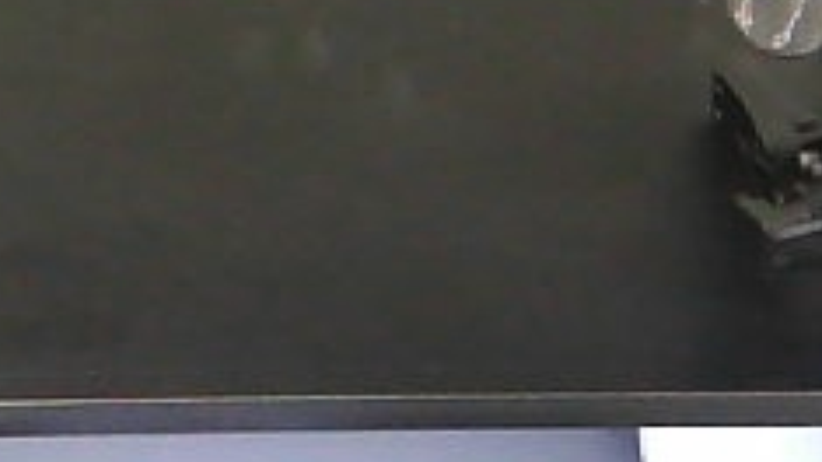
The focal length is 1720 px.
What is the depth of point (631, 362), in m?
0.569
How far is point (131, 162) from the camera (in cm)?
62.2
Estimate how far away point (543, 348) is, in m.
0.573
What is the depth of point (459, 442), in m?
1.374
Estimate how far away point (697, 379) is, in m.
0.568
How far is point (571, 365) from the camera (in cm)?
57.2
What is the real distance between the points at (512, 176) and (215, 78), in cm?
11.6
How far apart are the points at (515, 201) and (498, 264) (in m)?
0.028
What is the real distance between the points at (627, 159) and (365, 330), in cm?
12.1
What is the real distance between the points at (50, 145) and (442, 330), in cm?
15.6
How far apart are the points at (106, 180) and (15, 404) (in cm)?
9.0
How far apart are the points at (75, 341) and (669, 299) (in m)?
0.202
